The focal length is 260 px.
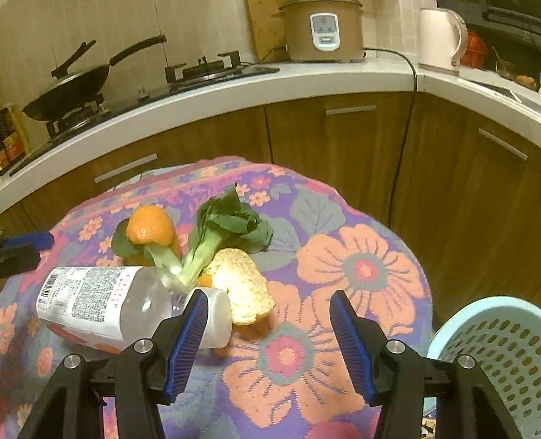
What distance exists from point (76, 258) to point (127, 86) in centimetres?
81.5

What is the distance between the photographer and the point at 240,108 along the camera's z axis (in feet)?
1.486

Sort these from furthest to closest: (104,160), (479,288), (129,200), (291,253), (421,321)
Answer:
(479,288) > (104,160) > (129,200) > (291,253) > (421,321)

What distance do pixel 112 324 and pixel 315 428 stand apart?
0.455ft

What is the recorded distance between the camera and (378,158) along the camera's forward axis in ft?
2.096

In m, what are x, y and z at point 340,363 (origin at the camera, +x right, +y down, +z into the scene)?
(0.046, 0.093, 0.144)

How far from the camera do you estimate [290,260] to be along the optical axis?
0.221 metres

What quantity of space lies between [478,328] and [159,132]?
583 millimetres

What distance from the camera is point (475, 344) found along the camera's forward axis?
0.742ft

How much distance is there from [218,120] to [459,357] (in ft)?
1.626

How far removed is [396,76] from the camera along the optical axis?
0.494 metres

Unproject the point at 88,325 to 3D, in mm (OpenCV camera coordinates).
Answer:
(-123, 69, 129)

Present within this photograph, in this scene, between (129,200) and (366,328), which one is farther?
(129,200)

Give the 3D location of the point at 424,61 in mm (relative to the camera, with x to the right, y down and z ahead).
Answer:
(516, -543, 628)

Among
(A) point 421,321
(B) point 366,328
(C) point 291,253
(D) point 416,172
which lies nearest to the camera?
(B) point 366,328

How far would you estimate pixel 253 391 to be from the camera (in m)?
0.138

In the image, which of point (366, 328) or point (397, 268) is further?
point (397, 268)

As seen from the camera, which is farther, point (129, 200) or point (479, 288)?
point (479, 288)

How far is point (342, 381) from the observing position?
0.440 feet

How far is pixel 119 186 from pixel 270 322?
399 mm

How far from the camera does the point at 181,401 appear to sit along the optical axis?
0.443 ft

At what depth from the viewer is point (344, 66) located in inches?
22.40

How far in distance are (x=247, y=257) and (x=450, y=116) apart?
62.5cm
